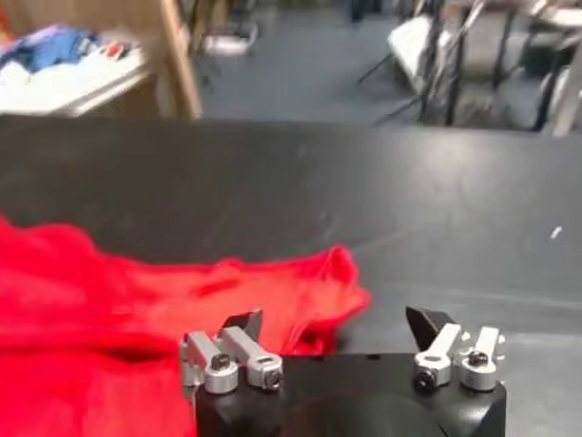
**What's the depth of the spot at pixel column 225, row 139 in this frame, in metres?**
0.610

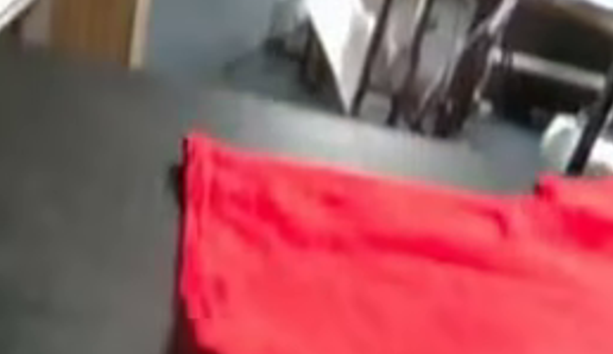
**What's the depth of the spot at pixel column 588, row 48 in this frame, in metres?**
4.038

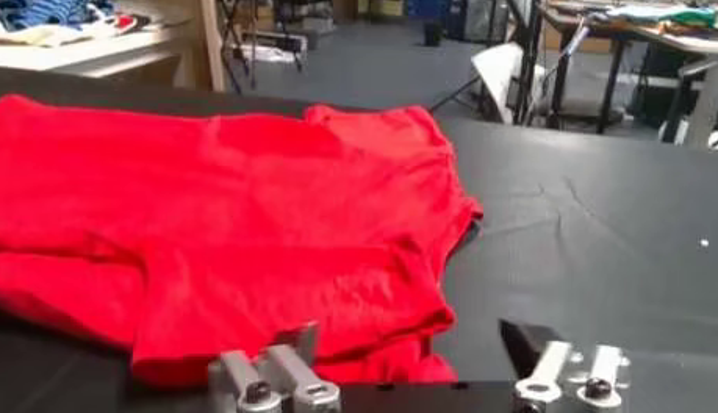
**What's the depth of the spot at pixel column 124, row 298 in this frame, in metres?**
0.271

